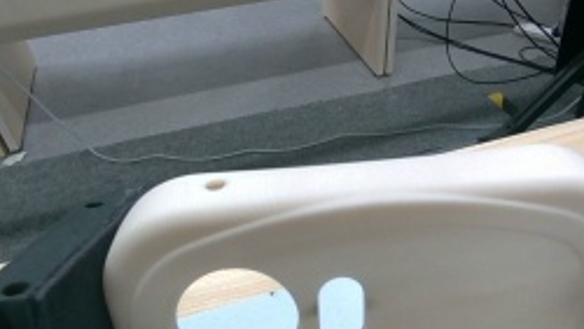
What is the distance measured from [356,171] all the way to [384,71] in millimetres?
1709

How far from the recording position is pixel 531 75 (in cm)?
168.7

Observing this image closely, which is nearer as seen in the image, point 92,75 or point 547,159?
point 547,159

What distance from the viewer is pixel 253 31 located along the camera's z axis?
2.081 metres

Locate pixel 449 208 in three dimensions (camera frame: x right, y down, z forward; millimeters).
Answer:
(24, 7, 74)

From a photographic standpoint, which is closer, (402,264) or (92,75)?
(402,264)

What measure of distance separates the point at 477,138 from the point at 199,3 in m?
0.893

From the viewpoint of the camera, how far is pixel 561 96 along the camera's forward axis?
1.461 m

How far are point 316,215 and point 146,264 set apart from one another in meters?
0.026

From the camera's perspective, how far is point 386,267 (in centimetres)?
7.7

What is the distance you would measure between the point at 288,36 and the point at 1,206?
117.7 centimetres

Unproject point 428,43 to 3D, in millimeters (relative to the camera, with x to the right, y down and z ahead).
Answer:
(520, -460, 1899)

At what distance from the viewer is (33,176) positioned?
1456 mm

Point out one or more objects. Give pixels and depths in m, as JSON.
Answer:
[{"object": "cream phone case", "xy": [370, 292], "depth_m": 0.079}]

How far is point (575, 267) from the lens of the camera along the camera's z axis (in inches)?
3.11

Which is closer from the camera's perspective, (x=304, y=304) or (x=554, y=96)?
(x=304, y=304)

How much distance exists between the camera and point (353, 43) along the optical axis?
6.177 feet

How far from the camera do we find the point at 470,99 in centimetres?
160.8
